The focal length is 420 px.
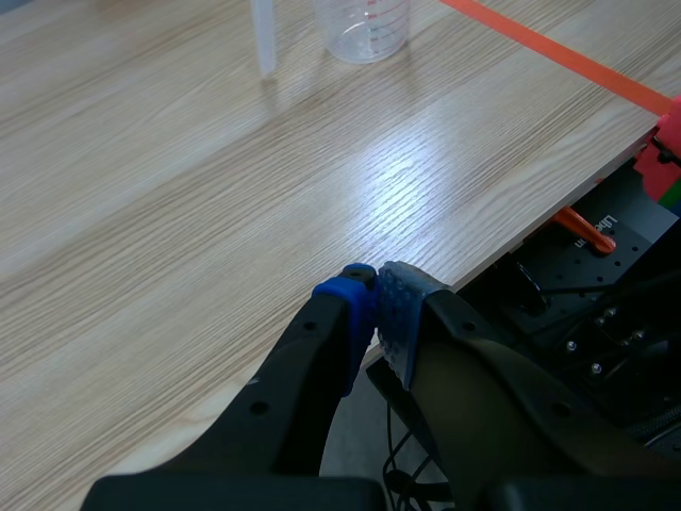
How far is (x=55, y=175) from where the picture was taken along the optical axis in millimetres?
342

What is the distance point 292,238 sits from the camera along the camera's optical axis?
28.0 centimetres

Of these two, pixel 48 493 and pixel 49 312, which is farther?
pixel 49 312

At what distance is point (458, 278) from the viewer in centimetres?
25.1

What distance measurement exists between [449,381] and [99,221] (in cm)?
30.7

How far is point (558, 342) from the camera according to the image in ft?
1.428

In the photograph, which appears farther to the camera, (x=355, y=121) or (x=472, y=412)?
(x=355, y=121)

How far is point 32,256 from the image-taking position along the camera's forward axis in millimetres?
302

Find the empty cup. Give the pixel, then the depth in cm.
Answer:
[367, 23], 32.1 cm

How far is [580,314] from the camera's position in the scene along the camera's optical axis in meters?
0.438

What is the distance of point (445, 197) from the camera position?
280mm

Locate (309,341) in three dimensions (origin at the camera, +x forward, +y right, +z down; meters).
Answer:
(0.086, -0.007, 0.016)

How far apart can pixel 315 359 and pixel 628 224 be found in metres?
0.545

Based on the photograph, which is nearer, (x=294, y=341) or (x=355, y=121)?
(x=294, y=341)

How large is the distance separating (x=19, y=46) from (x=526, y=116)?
0.519m

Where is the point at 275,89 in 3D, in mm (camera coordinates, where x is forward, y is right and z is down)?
(357, -59, -149)

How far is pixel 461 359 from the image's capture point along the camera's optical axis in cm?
8.4

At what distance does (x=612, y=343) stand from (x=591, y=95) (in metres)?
0.240
